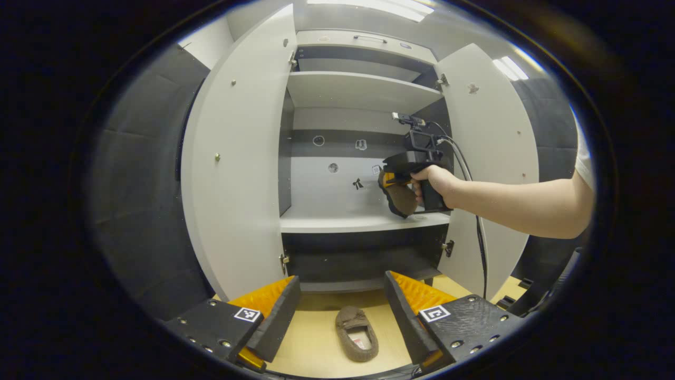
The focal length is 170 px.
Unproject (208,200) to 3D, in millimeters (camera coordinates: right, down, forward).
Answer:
(-116, 9, 118)

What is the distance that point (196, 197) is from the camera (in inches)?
3.96

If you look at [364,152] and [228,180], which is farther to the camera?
[364,152]

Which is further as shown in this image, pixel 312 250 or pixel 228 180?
pixel 312 250

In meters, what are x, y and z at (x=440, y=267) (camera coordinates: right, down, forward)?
(0.320, 0.269, 0.406)

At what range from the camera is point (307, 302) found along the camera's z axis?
41.3cm

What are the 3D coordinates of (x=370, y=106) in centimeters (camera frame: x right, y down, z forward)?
(12.1, -35.8, 54.3)

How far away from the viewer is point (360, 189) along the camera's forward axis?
59.7cm

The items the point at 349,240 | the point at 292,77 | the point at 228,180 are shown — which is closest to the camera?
the point at 228,180

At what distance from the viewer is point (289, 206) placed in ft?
1.77

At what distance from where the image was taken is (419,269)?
420 mm

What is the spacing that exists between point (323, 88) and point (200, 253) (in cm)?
54.0

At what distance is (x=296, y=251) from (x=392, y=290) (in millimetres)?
507

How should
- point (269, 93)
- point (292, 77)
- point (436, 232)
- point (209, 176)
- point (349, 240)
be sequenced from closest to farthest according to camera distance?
point (209, 176), point (269, 93), point (292, 77), point (436, 232), point (349, 240)

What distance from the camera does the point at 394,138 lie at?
1.949ft

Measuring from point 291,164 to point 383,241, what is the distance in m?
0.47

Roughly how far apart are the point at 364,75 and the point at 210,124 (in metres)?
0.44

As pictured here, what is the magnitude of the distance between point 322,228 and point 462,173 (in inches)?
15.58

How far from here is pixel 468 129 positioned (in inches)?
12.38

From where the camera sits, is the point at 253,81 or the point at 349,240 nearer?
the point at 253,81

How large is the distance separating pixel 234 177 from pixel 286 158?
0.33m

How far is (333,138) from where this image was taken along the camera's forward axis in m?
0.56

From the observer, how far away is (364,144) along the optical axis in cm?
58.1
